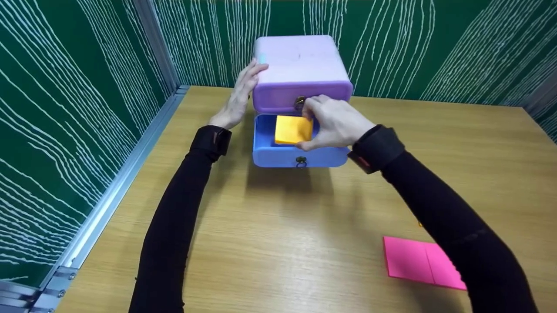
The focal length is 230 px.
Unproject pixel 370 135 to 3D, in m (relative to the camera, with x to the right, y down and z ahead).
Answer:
(0.163, -0.036, 0.362)

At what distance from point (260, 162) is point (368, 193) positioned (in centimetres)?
26.9

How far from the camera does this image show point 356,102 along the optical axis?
0.732 m

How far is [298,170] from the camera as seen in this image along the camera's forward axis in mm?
581

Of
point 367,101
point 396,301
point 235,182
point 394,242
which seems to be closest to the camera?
point 396,301

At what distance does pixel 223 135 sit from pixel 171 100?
0.488 m

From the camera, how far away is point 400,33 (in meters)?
0.631

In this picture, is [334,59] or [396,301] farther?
[334,59]

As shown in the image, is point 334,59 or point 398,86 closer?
point 334,59

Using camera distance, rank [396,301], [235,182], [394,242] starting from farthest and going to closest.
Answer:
1. [235,182]
2. [394,242]
3. [396,301]

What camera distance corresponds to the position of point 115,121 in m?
0.619

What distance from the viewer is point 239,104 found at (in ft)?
1.441

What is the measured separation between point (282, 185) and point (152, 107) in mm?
544

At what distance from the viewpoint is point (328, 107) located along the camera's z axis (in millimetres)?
390

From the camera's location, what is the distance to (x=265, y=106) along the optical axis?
0.479m

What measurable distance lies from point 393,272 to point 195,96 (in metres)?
0.753

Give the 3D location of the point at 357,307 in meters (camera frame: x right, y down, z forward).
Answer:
(0.152, 0.255, 0.392)

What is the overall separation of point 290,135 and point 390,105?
0.426 metres

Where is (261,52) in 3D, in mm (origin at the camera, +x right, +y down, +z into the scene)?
(-13, -234, 509)

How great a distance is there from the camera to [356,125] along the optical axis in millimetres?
379

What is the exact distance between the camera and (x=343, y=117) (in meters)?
0.382

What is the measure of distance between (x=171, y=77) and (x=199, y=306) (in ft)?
2.424
